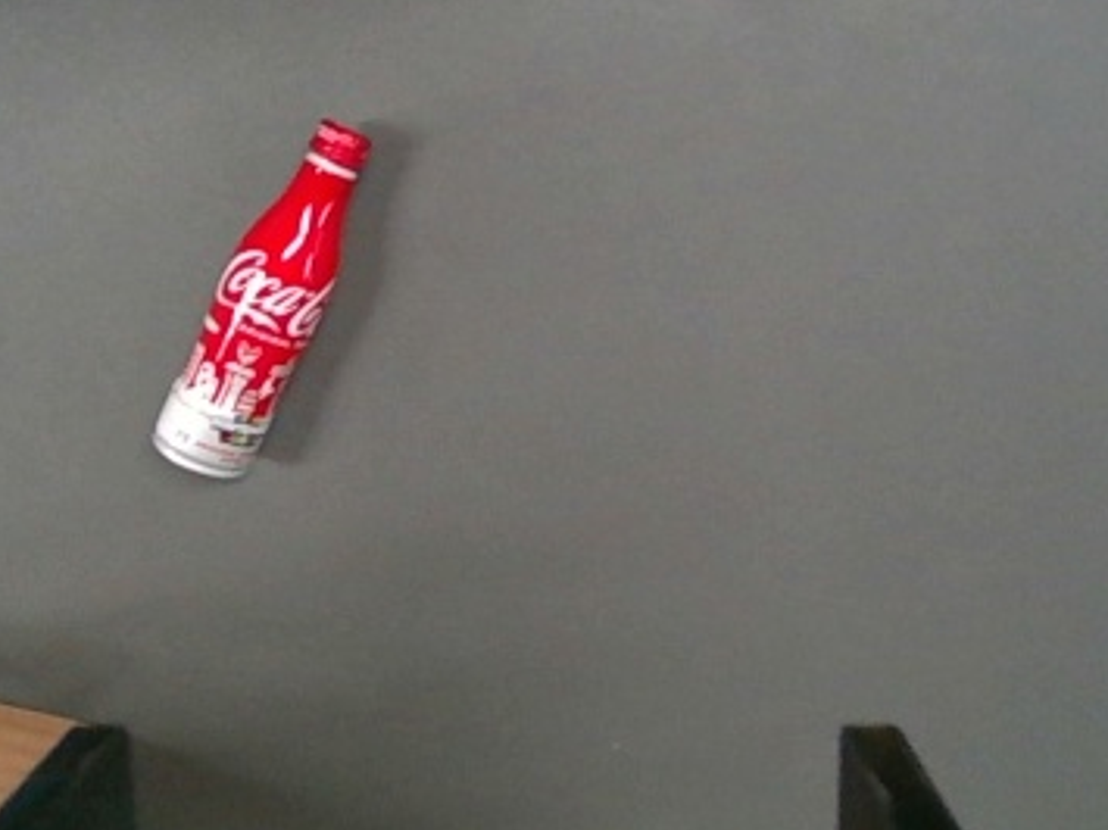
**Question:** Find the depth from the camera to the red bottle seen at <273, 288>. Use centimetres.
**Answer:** ~60 centimetres

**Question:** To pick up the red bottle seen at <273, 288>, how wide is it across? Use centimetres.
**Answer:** ~5 centimetres

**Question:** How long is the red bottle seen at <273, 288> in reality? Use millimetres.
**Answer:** ~192 millimetres

